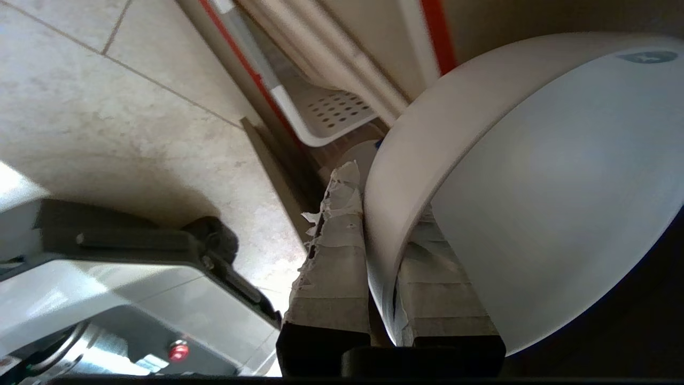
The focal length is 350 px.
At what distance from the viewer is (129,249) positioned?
0.434 meters

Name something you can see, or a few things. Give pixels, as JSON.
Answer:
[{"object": "dish", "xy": [534, 187]}]

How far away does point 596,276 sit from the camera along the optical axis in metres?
0.139

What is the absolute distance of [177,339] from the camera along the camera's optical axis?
50.3cm

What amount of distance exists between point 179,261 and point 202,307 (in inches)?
3.40

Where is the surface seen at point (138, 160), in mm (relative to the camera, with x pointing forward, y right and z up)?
(592, -347, 63)

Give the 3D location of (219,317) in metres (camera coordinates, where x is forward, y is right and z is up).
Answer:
(0.515, -0.180, -0.177)

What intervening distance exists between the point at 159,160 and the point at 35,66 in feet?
0.668

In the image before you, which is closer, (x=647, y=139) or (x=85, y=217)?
(x=647, y=139)

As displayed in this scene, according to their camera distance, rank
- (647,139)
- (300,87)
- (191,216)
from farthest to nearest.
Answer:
(191,216), (300,87), (647,139)

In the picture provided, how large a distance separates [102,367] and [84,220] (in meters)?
0.230

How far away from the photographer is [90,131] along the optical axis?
0.543 meters

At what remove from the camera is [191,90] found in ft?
1.881

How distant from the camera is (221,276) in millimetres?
502

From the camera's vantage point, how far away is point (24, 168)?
52.9cm

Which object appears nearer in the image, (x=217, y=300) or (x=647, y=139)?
(x=647, y=139)

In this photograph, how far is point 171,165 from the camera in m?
0.621

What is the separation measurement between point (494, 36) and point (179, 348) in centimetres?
55.1
